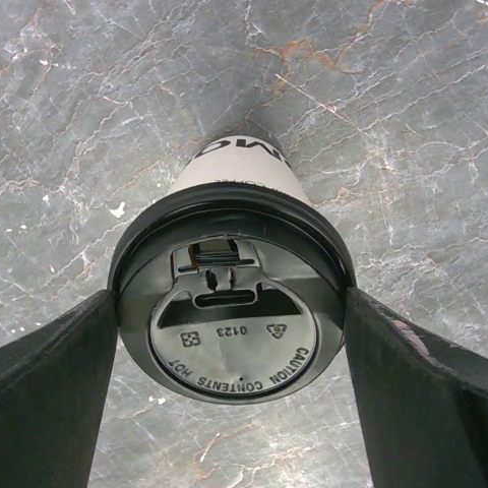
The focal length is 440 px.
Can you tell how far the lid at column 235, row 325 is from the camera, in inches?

That's 5.9in.

